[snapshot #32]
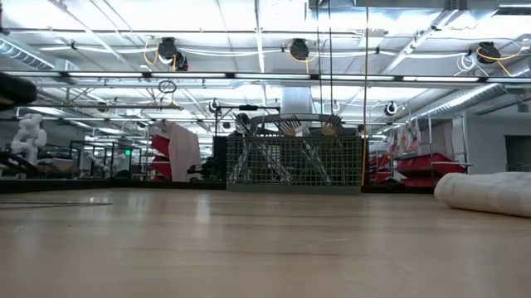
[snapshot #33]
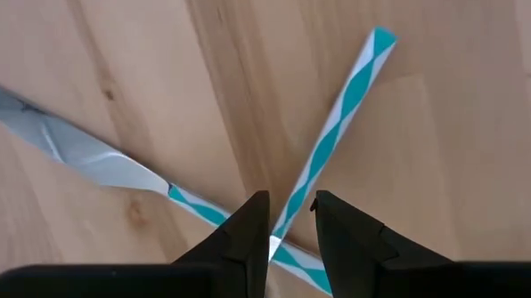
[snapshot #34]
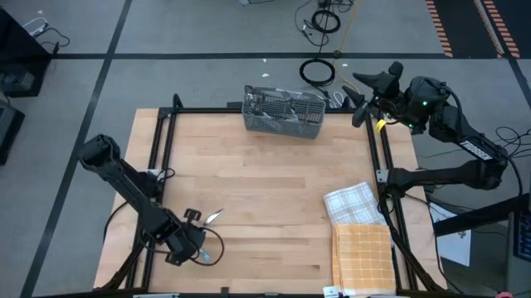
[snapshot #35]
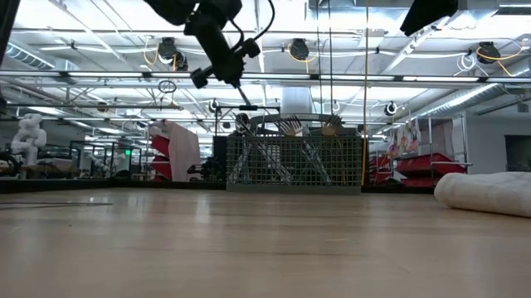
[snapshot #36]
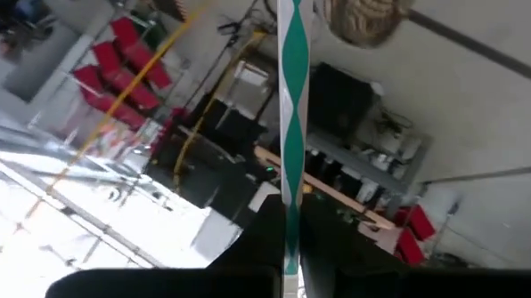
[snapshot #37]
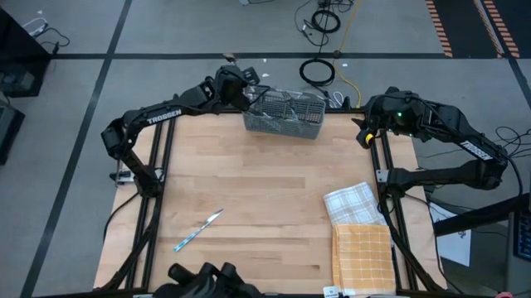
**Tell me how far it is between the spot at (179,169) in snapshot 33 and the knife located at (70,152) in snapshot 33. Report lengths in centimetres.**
4.9 centimetres

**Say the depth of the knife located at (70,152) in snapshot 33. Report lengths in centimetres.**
13.0 centimetres

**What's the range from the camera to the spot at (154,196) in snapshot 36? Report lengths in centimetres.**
434.7 centimetres

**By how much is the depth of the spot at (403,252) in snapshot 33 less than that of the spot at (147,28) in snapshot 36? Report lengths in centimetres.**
305.0 centimetres

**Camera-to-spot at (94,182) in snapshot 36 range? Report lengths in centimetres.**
420.9 centimetres

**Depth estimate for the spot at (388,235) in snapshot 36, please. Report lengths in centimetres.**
331.5 centimetres

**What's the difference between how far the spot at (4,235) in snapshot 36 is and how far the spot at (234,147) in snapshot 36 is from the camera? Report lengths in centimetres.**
107.9 centimetres

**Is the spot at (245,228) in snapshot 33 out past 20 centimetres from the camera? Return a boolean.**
False

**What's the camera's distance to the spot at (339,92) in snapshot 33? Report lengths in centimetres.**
13.3 centimetres

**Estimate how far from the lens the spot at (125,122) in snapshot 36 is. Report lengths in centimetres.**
354.7 centimetres

